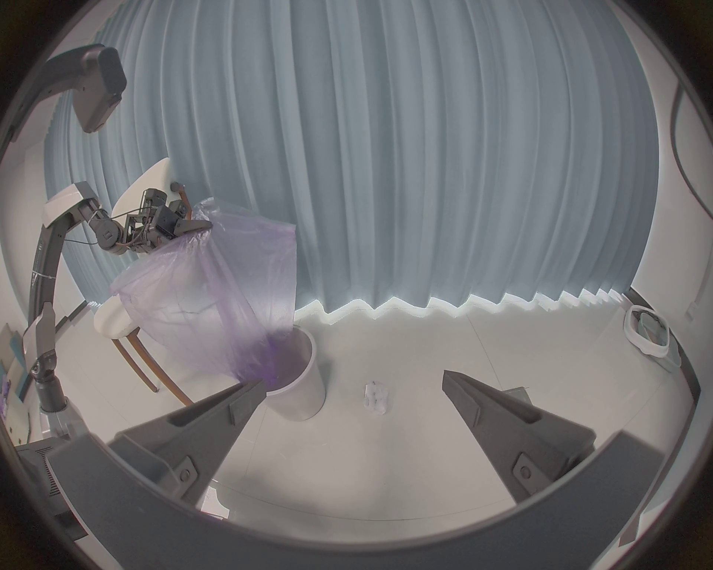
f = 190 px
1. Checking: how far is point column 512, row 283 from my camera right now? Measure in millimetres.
794 millimetres
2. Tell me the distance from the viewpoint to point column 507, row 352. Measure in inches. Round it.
25 inches
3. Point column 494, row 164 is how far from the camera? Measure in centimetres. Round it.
53 centimetres
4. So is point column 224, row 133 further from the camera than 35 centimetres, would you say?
Yes
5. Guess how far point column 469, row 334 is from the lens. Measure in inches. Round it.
29 inches
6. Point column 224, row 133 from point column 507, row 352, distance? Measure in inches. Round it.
55 inches
